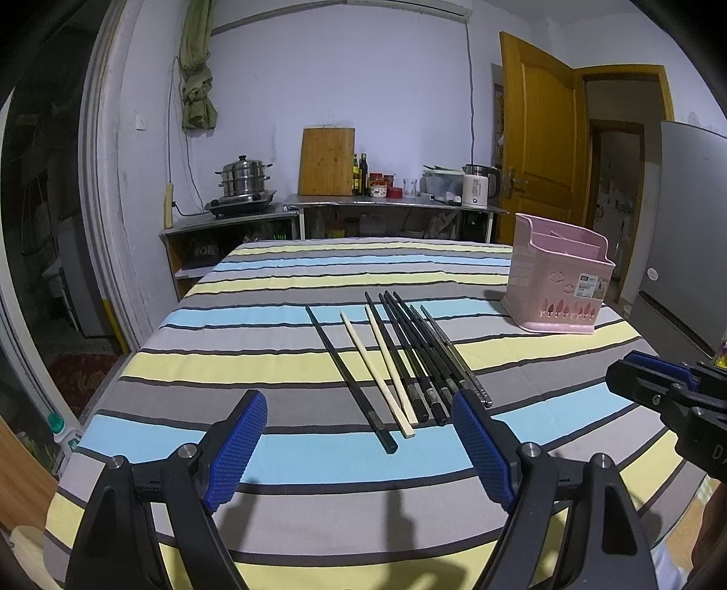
distance camera the surface at column 435, row 477
Reply in plain English. -> Looks like 6.4 inches.
Would you say the chopsticks near column 399, row 367 sits under 7 inches away from the camera? (yes/no) -> no
Based on this photo, what's the distance between the pink basket near column 559, row 282 and the chopsticks near column 399, row 367? Reply in plain English. -> Straight line: 9.2 inches.
How long would a straight line from the surface at column 470, row 180 to the counter near column 255, row 363 be? Reply in plain English. -> My estimate is 55.9 inches.
